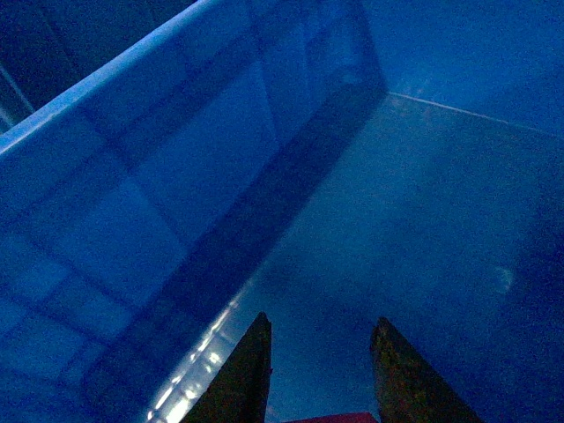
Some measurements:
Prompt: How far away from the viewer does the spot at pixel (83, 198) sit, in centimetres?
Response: 18.1 cm.

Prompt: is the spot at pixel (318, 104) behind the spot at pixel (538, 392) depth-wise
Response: Yes.

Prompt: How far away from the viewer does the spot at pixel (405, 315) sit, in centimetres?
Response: 25.4 cm.

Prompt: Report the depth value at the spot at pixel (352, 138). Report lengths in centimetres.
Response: 35.3 cm.

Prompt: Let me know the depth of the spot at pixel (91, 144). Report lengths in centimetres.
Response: 17.3 cm.

